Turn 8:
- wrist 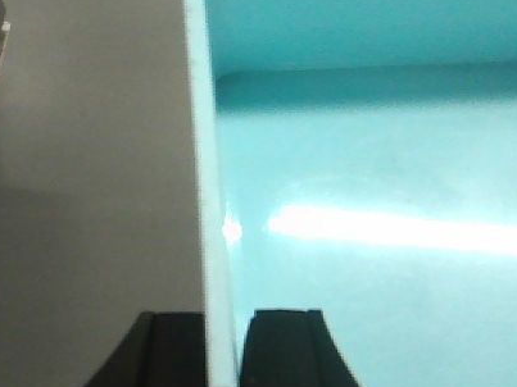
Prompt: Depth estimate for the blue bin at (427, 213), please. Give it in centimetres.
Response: ~22.3 cm.

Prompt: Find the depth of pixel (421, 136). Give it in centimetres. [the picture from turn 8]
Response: ~23.6 cm.

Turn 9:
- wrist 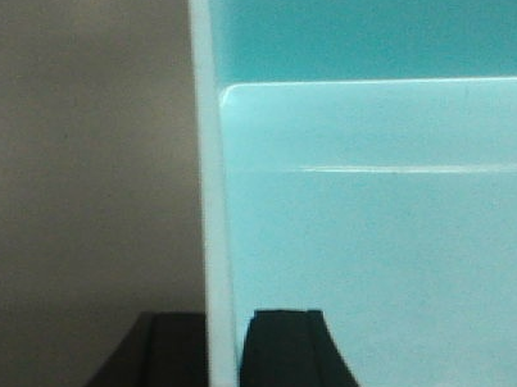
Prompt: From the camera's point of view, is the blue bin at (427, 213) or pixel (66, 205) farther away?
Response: Pixel (66, 205).

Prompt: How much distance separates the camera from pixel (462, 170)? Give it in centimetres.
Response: ~22.0 cm.

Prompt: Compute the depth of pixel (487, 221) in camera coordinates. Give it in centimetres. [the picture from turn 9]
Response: ~21.6 cm.

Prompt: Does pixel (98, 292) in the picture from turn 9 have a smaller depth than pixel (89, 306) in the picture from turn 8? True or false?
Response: False.

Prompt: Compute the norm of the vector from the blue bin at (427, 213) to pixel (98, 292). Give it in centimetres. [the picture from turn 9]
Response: ~112.7 cm.

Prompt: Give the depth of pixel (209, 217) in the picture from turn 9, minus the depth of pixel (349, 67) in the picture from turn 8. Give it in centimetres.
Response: -14.7 cm.

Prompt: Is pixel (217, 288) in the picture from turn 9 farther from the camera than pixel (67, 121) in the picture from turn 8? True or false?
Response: False.

